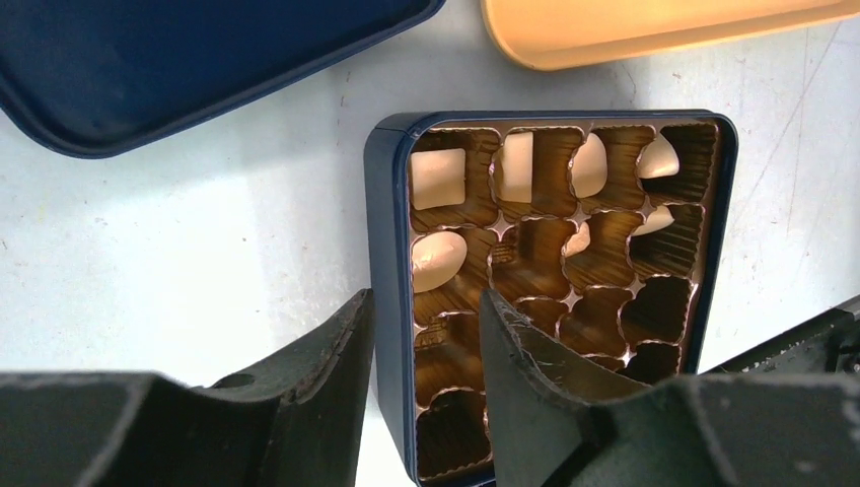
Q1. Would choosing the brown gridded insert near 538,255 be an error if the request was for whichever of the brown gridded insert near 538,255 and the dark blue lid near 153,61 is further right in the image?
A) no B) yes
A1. A)

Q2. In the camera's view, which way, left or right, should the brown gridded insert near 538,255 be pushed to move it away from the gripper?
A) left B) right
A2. B)

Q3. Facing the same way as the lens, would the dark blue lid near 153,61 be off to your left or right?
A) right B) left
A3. B)

